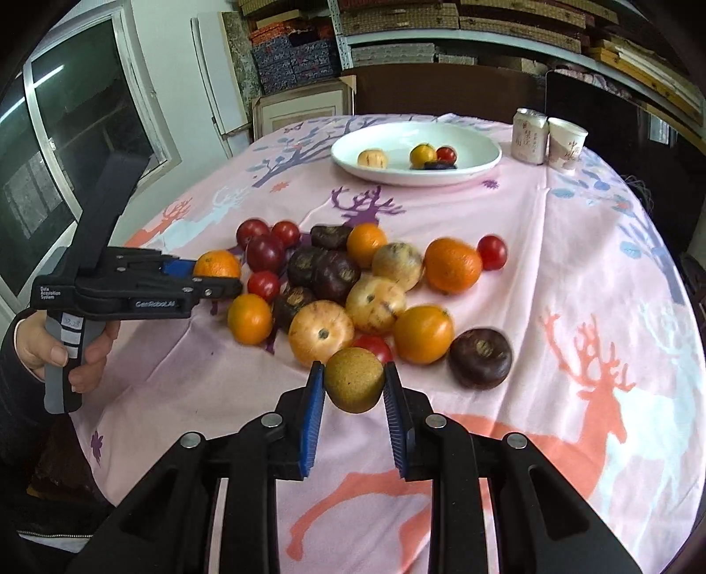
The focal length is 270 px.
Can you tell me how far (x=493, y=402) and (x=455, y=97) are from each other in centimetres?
122.4

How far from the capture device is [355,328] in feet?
0.59

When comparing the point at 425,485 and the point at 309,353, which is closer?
the point at 425,485

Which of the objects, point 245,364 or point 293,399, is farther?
point 245,364

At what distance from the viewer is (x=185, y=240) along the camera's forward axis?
335 mm

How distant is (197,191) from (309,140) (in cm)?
26.9

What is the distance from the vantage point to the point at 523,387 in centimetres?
14.5

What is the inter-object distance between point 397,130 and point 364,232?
1.106 feet

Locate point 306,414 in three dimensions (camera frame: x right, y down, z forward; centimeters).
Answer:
(-1.5, 3.5, 7.8)

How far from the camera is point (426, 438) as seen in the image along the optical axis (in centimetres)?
7.1

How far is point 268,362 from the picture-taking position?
7.39 inches

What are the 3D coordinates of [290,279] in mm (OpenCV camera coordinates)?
(-55, -18, 225)

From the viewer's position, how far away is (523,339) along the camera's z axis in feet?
0.54

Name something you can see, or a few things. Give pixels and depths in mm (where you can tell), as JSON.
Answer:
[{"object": "can", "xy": [528, 135], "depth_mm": 309}, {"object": "small brown-green round fruit", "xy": [354, 380], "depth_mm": 106}, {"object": "paper cup", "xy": [566, 142]}]

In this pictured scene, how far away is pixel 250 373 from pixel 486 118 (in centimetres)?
125.1

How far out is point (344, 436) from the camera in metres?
0.15

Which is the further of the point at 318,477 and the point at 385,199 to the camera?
the point at 385,199

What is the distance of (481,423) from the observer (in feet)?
0.46
